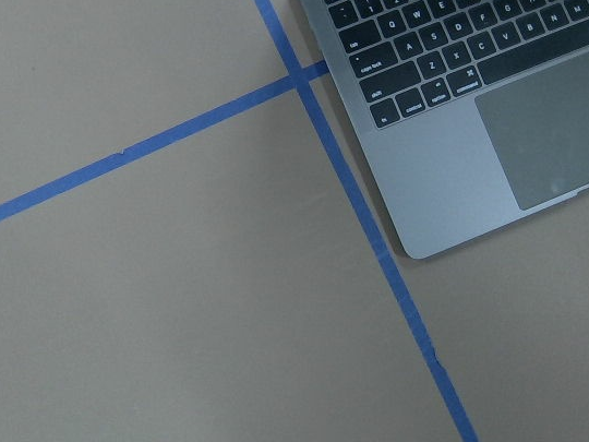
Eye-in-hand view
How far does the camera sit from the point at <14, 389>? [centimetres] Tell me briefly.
The point at <14, 389> sits 33.8 cm from the camera.
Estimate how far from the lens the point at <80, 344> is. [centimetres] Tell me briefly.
The camera depth at the point at <80, 344> is 34.1 cm.
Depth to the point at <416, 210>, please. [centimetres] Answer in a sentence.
Measured from the camera, the point at <416, 210> is 34.7 cm away.
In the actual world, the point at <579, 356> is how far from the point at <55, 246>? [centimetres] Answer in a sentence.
The segment joining the point at <579, 356> and the point at <55, 246> has a length of 36.9 cm.
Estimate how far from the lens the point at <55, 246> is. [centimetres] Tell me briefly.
The point at <55, 246> sits 34.4 cm from the camera.
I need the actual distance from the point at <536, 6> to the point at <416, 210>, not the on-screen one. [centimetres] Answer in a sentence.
Going straight from the point at <536, 6> to the point at <416, 210> covers 17.0 cm.
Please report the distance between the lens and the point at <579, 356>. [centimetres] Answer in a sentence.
In this image, the depth of the point at <579, 356> is roughly 35.2 cm.
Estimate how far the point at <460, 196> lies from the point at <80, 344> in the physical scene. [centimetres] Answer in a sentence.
The straight-line distance between the point at <80, 344> and the point at <460, 196> is 27.8 cm.
